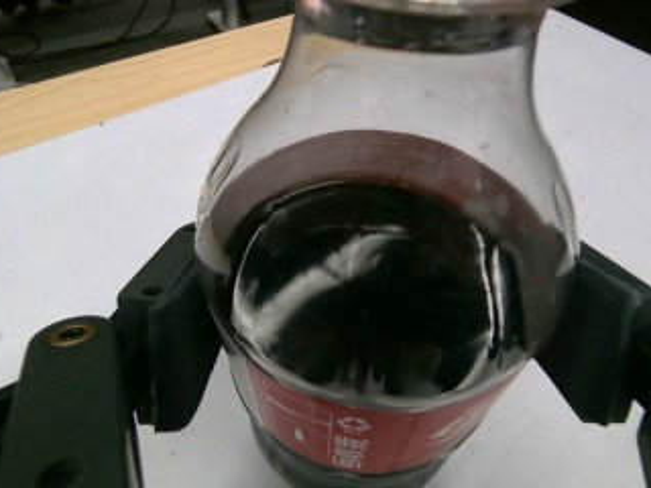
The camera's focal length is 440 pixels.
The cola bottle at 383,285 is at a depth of 6.5 centimeters.
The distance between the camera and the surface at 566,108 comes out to 29.7 centimeters.
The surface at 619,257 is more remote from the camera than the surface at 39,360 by 15.2 centimeters.
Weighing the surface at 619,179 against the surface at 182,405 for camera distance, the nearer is the surface at 182,405.
